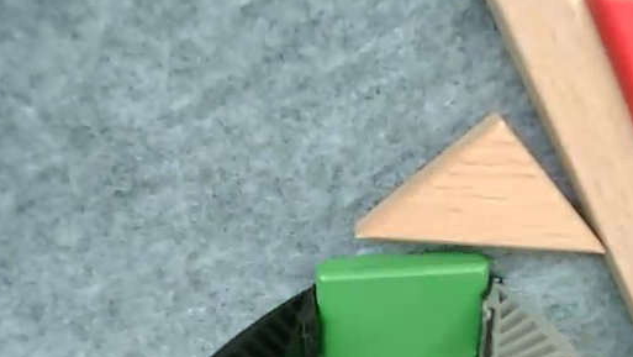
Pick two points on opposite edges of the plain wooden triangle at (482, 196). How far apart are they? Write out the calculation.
Physical size ≈ 2.4 cm
Edge pixels: (479, 245), (487, 116)
Size in pixels = √((487 - 479)² + (245 - 116)²) = 129 px
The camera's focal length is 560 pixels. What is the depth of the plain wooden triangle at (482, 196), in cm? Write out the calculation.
Distance from the camera = focal length · physical size / size in pixels = 560 · 2.4 / 129 = 10.4 cm
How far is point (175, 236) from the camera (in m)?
0.117
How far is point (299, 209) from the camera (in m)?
0.114
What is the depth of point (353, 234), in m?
0.116
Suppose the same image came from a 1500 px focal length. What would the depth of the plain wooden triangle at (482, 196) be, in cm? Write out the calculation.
Distance from the camera = focal length · physical size / size in pixels = 1500 · 2.4 / 129 = 27.9 cm
